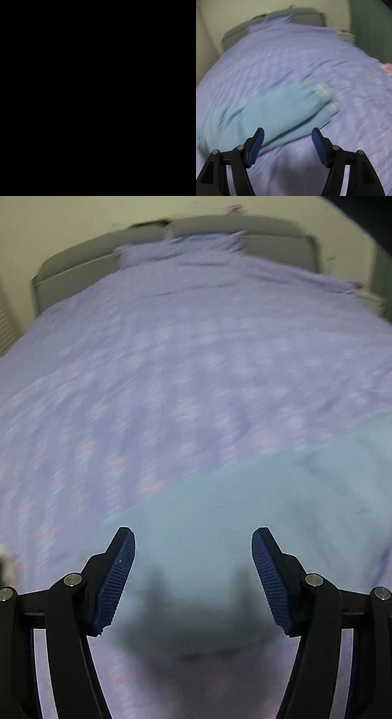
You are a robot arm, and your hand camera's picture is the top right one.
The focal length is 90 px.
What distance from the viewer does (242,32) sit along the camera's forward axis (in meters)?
1.077

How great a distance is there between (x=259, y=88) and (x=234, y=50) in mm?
1024

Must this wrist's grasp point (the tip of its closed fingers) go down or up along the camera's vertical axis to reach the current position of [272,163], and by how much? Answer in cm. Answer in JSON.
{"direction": "down", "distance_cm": 11.5}

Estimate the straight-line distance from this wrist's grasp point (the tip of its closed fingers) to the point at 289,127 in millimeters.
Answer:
92

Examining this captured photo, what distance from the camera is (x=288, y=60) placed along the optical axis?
0.456m

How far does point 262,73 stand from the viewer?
40.8 centimetres

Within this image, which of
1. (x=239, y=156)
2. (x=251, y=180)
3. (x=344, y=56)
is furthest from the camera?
(x=344, y=56)

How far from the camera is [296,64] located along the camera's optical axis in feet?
1.362

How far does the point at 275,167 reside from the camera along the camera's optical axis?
0.575 feet

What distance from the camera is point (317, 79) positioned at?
0.342 m

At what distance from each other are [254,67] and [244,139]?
397 mm

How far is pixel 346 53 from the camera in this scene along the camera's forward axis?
1.525ft

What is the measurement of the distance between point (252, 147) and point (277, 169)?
16.0 cm

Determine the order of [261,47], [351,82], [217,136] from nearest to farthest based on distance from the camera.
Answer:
1. [217,136]
2. [351,82]
3. [261,47]

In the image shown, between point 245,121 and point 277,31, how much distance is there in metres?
1.076

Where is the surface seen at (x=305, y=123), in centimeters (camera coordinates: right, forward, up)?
(2.9, 23.1, -6.4)

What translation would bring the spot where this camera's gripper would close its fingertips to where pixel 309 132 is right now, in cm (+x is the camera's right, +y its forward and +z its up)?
(4.7, 9.8, -4.1)

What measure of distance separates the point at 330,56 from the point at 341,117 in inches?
13.66

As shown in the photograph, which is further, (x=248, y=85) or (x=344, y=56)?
(x=344, y=56)

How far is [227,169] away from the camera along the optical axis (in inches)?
5.95

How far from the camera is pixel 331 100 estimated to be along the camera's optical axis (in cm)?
26.8

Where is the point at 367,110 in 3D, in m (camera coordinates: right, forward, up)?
(0.240, 0.235, -0.035)

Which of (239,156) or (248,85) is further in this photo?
(248,85)

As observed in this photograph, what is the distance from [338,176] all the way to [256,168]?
216mm

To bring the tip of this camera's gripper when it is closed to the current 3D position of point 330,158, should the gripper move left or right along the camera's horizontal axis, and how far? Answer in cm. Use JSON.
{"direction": "right", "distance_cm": 3.8}

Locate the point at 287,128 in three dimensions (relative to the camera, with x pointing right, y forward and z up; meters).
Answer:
(-0.015, 0.214, -0.072)

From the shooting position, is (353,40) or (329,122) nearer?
(329,122)
